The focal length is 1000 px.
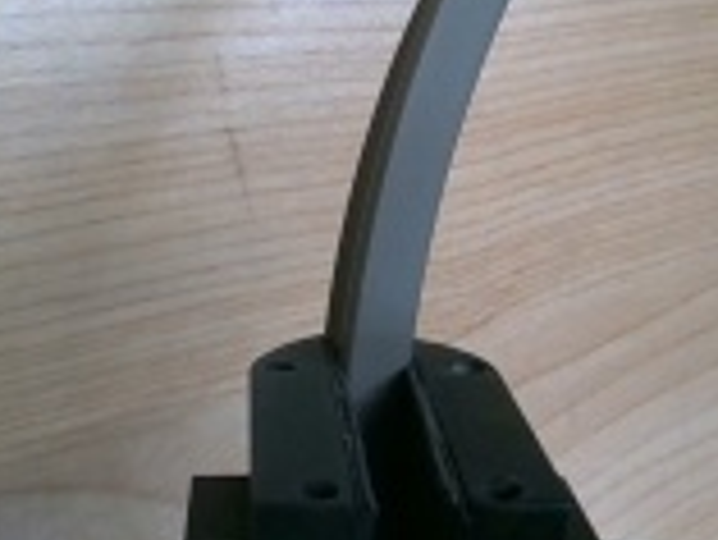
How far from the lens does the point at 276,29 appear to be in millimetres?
151

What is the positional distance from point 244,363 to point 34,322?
0.033 metres

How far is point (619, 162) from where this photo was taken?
0.626ft

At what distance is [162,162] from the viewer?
14.1 centimetres

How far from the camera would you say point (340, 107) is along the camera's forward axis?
157mm

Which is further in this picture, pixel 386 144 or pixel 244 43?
pixel 244 43

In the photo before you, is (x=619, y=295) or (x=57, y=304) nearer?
(x=57, y=304)

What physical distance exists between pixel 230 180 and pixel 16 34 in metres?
0.036

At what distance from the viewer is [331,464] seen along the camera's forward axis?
3.23 inches

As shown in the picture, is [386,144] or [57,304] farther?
[57,304]

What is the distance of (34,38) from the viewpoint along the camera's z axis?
13.1cm

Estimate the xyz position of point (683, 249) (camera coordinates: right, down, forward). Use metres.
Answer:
(0.063, -0.004, 0.201)

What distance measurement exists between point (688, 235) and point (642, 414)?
36 mm

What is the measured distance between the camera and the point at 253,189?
149mm

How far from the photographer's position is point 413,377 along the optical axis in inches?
3.97

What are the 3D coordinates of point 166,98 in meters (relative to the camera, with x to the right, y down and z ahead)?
(-0.027, -0.024, 0.141)

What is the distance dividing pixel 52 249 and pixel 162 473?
0.036m

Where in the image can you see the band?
(372, 386)
